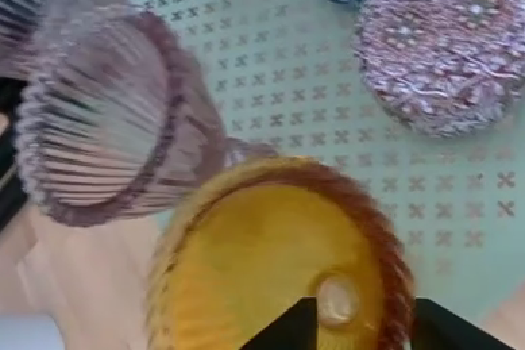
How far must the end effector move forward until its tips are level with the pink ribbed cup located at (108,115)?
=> 1.9in
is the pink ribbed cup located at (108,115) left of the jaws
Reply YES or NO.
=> YES
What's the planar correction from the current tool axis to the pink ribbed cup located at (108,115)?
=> 3.1in to the left, 1.8in up
